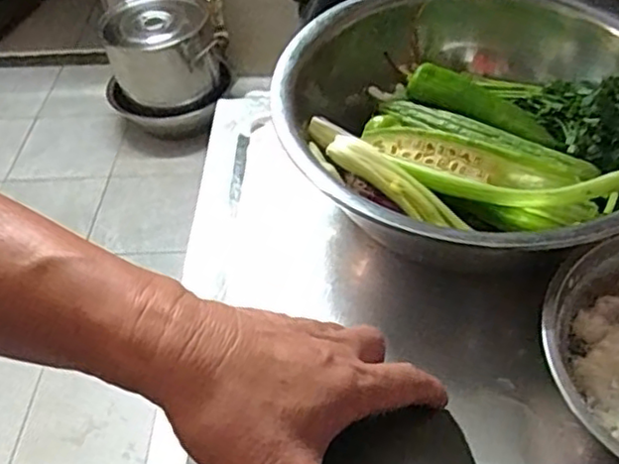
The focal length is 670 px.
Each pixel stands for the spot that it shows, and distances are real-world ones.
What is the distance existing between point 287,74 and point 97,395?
1.01 metres

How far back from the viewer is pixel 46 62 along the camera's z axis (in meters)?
2.59

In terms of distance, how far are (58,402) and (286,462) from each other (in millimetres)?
1355

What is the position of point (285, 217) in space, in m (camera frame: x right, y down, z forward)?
(-0.032, -0.019, 0.930)

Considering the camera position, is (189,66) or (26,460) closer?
(26,460)

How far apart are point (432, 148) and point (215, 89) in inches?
62.60

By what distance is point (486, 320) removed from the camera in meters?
0.66

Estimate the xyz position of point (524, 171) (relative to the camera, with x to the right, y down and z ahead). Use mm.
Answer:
(216, -61, 665)

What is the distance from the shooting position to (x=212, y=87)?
2.18m

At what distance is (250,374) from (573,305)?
388 millimetres

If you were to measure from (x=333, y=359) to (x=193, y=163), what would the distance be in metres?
2.05

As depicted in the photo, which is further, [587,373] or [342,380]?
[587,373]

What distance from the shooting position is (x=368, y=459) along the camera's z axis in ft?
1.19

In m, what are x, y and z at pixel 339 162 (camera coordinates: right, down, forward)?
(0.031, -0.070, 0.675)

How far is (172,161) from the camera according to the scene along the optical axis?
7.651 feet

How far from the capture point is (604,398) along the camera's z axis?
0.51m

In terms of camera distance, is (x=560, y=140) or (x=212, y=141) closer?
(x=560, y=140)

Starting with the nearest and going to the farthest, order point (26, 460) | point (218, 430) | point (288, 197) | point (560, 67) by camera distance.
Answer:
1. point (218, 430)
2. point (560, 67)
3. point (288, 197)
4. point (26, 460)

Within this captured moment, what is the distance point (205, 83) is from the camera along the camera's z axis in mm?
2189

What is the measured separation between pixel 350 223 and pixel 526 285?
0.613 ft

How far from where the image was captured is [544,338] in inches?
20.33

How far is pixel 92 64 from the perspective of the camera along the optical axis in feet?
8.17

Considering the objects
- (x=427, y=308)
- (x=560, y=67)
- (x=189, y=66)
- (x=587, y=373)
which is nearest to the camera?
(x=587, y=373)
